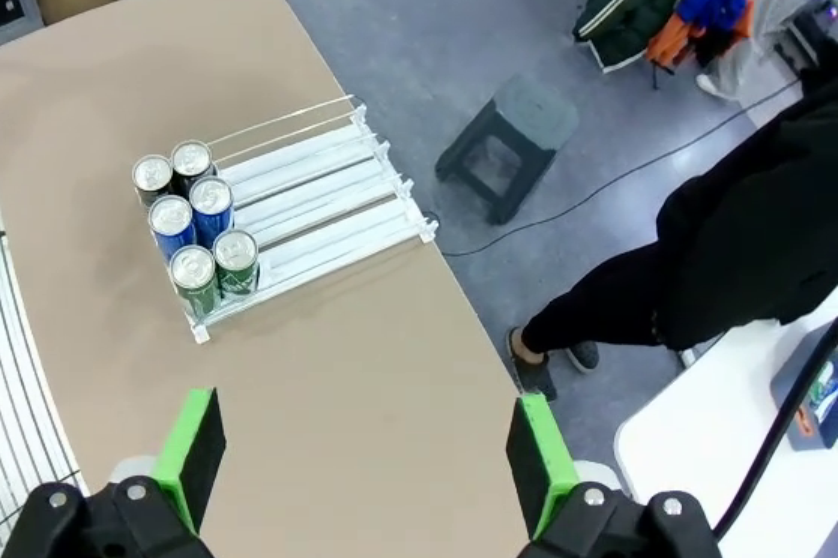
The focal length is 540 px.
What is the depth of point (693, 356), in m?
1.792
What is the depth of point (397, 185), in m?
0.831
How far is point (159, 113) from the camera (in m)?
0.818
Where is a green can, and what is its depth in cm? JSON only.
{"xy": [235, 248], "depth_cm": 60.9}
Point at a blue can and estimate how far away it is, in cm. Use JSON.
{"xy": [212, 200], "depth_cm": 62.4}
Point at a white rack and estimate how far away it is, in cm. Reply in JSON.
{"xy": [322, 203], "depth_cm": 80.0}
